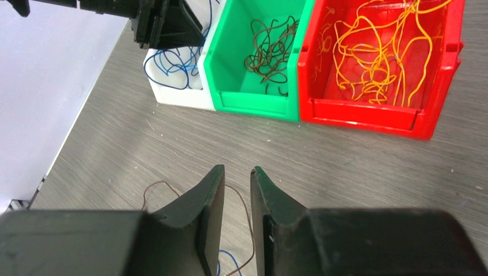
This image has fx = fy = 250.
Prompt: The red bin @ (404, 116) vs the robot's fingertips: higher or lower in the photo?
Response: Higher

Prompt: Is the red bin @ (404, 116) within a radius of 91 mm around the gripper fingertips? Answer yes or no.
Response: No

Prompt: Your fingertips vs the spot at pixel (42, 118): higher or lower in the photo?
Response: Lower

